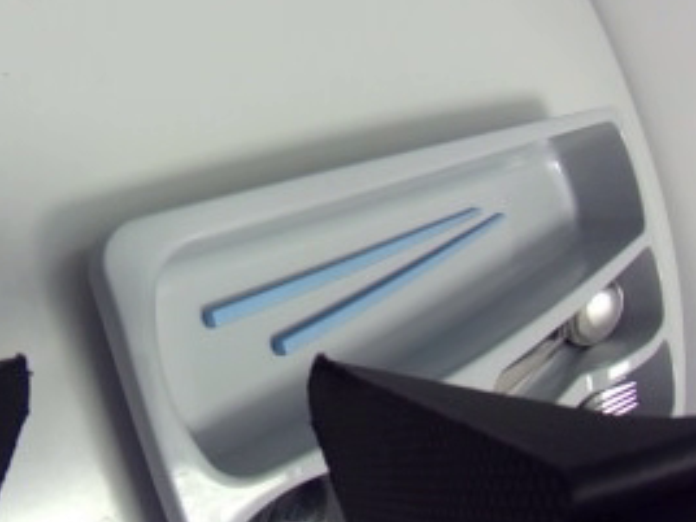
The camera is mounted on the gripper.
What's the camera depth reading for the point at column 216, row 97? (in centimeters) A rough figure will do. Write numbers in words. twenty-two centimetres
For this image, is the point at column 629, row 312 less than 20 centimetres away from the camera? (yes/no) no
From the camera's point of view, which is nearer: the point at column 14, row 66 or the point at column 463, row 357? the point at column 14, row 66
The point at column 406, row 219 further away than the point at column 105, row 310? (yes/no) yes
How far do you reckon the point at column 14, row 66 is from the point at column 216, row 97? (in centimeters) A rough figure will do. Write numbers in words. eight centimetres
